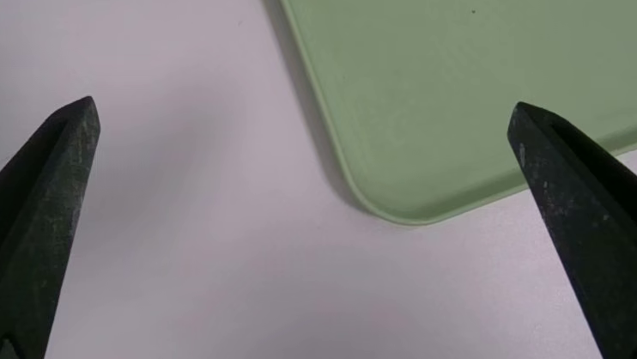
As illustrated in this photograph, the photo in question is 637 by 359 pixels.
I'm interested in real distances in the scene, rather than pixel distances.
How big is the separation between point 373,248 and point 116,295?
0.125 m

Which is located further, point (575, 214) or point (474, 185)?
point (474, 185)

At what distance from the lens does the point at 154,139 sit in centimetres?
26.0

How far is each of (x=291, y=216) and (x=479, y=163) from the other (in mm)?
93

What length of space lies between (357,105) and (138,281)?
0.134 meters

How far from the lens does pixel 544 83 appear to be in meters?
0.277

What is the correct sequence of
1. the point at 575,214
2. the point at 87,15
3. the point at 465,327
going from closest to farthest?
1. the point at 575,214
2. the point at 87,15
3. the point at 465,327

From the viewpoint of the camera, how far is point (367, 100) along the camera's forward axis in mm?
268

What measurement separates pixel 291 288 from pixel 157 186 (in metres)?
0.080

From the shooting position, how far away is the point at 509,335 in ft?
0.917

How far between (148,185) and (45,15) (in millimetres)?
98

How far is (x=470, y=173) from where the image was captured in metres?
0.274

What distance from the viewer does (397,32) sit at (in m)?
0.269

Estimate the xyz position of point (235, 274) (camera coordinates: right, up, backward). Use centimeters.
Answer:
(-4.0, -4.5, -26.5)

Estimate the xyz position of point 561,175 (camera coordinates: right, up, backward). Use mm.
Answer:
(44, 1, -107)

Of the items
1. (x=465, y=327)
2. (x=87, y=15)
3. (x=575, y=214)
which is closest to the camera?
(x=575, y=214)

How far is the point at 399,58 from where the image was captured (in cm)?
26.9

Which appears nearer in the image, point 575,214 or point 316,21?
point 575,214

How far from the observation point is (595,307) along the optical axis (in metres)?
0.100

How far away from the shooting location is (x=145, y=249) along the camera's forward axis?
26.0cm

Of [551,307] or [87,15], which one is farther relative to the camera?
[551,307]

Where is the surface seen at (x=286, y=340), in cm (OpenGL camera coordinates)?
(-1.6, -7.6, -26.8)

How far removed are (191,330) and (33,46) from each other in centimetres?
15.7
